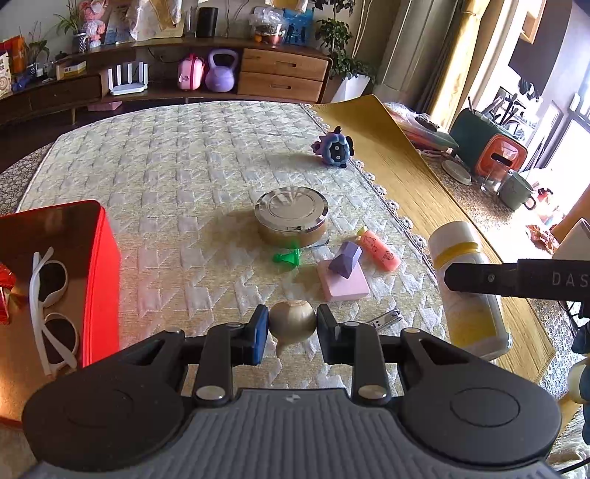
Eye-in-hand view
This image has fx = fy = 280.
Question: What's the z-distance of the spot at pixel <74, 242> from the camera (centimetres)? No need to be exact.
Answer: The spot at pixel <74, 242> lies at roughly 21 centimetres from the camera.

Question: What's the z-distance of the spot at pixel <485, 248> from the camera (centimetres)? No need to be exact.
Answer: The spot at pixel <485, 248> lies at roughly 37 centimetres from the camera.

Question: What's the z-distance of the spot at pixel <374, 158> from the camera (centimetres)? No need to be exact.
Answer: The spot at pixel <374, 158> lies at roughly 47 centimetres from the camera.

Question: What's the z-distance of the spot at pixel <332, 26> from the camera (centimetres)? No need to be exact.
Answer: The spot at pixel <332, 26> lies at roughly 130 centimetres from the camera.

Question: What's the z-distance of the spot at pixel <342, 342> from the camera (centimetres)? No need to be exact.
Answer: The spot at pixel <342, 342> lies at roughly 9 centimetres from the camera.

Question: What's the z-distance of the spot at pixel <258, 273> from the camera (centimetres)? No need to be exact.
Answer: The spot at pixel <258, 273> lies at roughly 25 centimetres from the camera.

